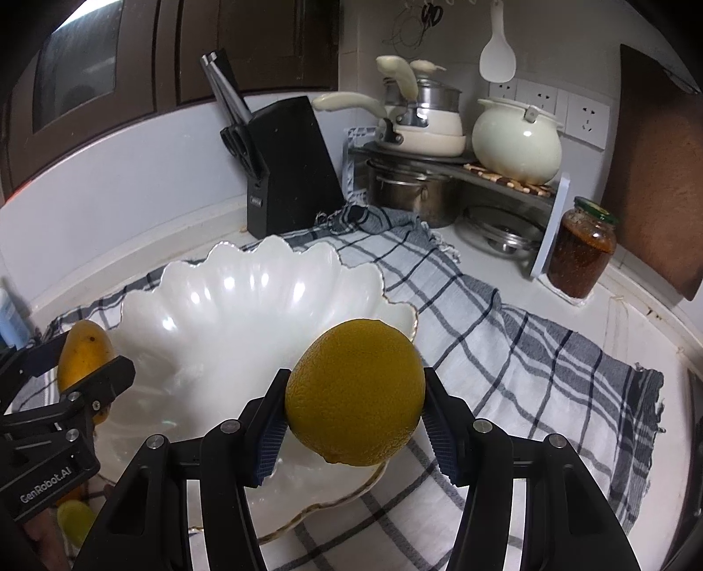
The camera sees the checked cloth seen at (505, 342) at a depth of 250 millimeters.
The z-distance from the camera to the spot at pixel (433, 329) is 275 millimeters.
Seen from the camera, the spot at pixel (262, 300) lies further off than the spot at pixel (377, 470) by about 172 millimeters.
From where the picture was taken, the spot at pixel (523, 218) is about 443 millimeters away.
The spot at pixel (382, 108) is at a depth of 344 millimeters.
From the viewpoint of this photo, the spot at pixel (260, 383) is 224 millimeters away.
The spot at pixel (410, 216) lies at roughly 431 millimeters from the camera.
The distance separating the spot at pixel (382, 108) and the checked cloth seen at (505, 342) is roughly 376 millimeters.
